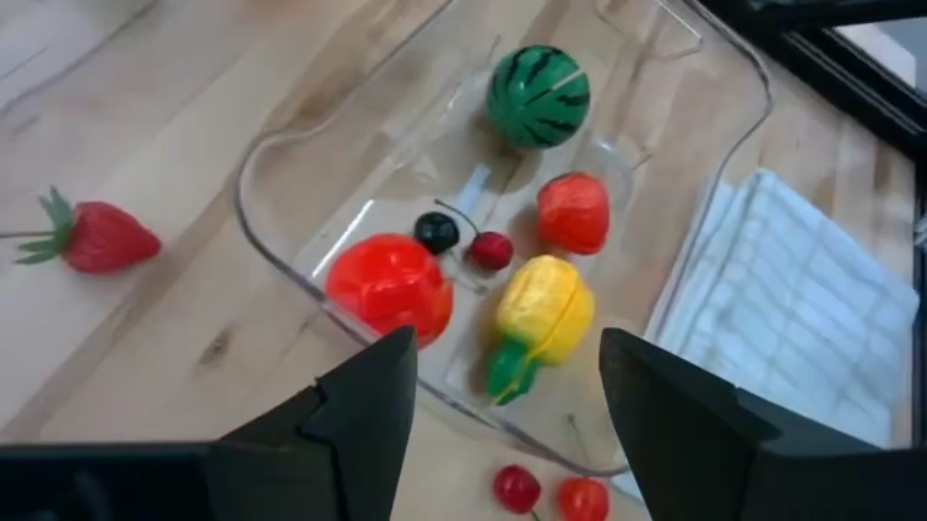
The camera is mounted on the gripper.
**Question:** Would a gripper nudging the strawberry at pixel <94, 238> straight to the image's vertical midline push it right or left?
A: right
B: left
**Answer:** A

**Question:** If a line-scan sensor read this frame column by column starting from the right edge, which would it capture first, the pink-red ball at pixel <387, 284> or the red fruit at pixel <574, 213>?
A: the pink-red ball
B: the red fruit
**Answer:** B

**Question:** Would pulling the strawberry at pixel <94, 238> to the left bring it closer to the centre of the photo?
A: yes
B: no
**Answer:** B

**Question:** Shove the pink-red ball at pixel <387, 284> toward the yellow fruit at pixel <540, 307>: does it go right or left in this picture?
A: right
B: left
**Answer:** A

